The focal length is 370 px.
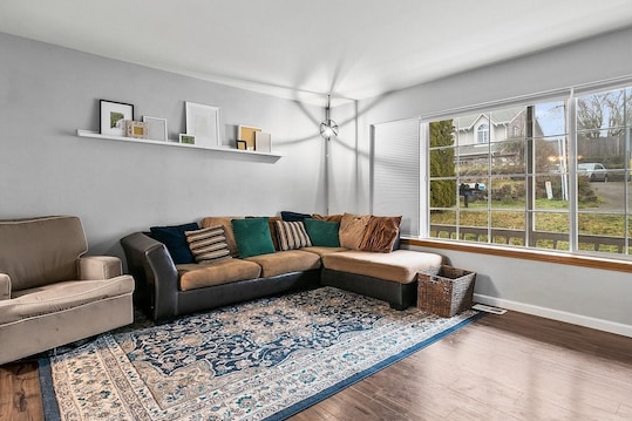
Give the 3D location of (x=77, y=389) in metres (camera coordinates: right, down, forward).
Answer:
(-1.36, 1.03, 2.20)

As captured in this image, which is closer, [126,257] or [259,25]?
[259,25]

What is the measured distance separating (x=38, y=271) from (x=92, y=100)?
1.68 metres

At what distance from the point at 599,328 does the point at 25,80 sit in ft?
17.6

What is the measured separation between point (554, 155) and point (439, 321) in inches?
76.8

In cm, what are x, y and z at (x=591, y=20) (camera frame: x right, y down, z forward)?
(216, -148, 285)

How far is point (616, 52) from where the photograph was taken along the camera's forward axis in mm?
3033

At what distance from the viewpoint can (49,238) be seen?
10.5 feet

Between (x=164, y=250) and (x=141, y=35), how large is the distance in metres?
1.85

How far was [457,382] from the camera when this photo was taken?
7.39 ft

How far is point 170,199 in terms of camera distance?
4235 millimetres

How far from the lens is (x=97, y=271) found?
314 centimetres

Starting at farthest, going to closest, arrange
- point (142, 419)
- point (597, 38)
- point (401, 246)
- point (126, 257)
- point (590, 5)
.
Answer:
point (401, 246)
point (126, 257)
point (597, 38)
point (590, 5)
point (142, 419)

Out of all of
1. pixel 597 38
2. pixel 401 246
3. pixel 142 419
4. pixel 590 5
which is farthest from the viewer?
pixel 401 246

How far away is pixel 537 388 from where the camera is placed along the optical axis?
2.18 metres

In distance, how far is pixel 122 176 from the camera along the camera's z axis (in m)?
3.90

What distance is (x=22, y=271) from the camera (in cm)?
302

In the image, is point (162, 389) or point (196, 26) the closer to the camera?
point (162, 389)

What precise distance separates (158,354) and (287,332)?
37.5 inches

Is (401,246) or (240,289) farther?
(401,246)

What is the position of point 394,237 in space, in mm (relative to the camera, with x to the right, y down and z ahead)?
(923, 316, 4355)

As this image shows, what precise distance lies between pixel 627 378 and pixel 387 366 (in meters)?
1.48

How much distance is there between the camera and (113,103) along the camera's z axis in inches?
149
